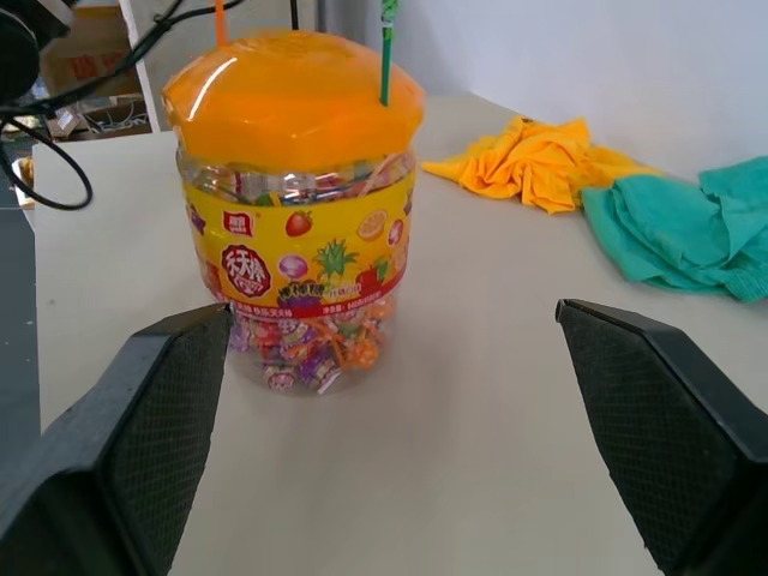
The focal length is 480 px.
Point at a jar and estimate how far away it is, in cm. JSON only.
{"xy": [297, 167], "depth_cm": 22.7}
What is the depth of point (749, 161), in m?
0.57
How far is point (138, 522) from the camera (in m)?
0.06
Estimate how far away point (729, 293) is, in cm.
45.5
